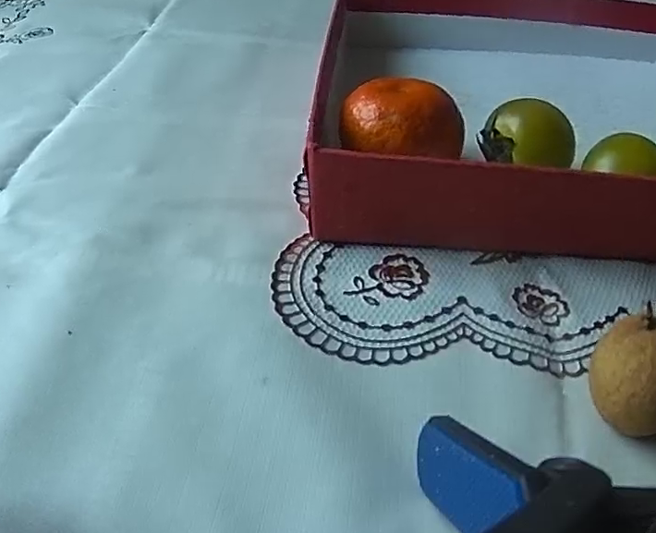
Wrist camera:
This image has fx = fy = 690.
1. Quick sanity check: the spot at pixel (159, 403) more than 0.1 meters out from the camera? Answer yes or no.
yes
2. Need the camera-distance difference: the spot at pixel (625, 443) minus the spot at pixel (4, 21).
-0.282 meters
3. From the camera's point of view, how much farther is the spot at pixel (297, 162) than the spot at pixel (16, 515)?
0.127 meters
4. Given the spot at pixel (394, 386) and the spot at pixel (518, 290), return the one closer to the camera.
the spot at pixel (394, 386)
